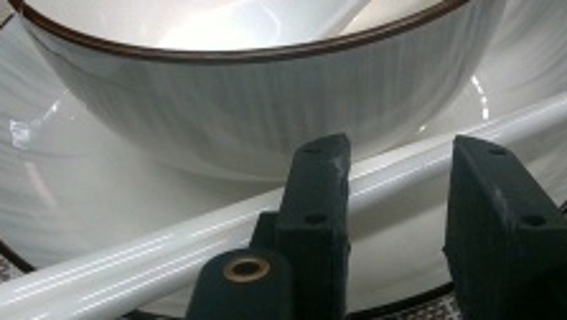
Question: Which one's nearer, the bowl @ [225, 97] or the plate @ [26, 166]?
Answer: bowl

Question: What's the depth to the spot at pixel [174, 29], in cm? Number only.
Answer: 16.3

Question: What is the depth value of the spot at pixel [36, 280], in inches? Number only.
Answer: 3.6

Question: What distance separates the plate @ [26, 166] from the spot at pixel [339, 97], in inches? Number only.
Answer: 3.9

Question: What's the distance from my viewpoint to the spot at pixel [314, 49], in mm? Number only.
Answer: 88

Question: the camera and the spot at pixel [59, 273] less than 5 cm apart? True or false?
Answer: false

